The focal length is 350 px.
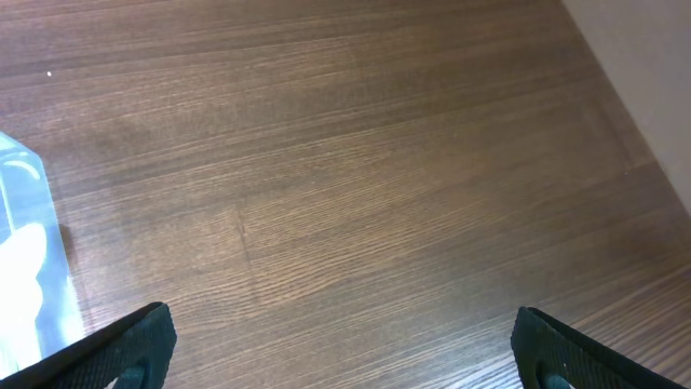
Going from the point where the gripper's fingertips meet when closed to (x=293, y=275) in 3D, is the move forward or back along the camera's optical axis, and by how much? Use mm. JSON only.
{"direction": "forward", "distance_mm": 225}

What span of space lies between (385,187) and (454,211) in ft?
0.249

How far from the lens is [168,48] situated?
14.25 inches

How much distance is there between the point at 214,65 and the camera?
0.365 meters

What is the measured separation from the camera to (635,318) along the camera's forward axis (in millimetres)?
364

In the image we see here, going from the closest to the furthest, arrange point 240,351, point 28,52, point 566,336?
point 566,336 < point 240,351 < point 28,52

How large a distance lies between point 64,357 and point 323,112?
0.329m

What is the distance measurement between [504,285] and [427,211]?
0.107 metres

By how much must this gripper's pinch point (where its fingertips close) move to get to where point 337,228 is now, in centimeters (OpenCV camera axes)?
(-0.5, -0.1, 24.4)

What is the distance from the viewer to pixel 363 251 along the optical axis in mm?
336

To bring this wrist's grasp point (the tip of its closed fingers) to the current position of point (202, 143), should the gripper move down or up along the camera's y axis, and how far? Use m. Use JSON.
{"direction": "up", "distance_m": 0.084}

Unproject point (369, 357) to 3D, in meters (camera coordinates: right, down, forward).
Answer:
(0.025, 0.146, 0.311)

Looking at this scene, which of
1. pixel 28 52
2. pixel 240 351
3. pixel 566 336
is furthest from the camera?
pixel 28 52

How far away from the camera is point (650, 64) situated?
0.413 metres

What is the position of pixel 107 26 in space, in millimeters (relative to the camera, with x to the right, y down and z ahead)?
(-242, -172, 357)

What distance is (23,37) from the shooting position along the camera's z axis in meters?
0.340

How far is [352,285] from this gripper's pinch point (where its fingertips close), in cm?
23.7

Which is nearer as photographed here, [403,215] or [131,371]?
[131,371]

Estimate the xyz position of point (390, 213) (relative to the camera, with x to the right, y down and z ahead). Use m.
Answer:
(0.048, 0.020, 0.352)

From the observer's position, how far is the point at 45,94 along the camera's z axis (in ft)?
1.076

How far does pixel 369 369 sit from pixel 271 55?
0.329 m

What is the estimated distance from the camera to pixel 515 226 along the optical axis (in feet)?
1.216

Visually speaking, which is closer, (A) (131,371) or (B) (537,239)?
(A) (131,371)

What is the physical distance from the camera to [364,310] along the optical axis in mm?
322

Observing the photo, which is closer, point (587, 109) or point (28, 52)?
point (28, 52)

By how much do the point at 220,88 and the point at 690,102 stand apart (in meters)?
0.518

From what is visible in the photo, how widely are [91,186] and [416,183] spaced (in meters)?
0.308
